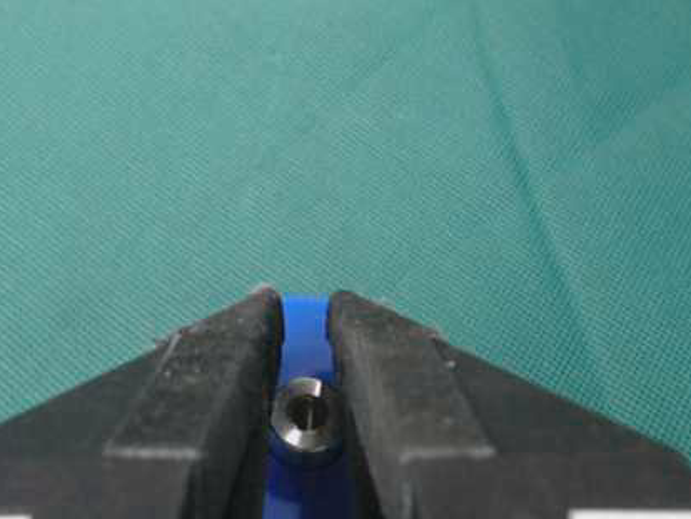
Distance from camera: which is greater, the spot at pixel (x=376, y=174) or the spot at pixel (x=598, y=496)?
spot at pixel (x=376, y=174)
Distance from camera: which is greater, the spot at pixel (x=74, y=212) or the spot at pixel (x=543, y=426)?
spot at pixel (x=74, y=212)
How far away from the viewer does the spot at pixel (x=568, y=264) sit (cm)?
24.6
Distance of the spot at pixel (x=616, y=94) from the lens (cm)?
27.8
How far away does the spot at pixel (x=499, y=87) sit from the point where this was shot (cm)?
27.5
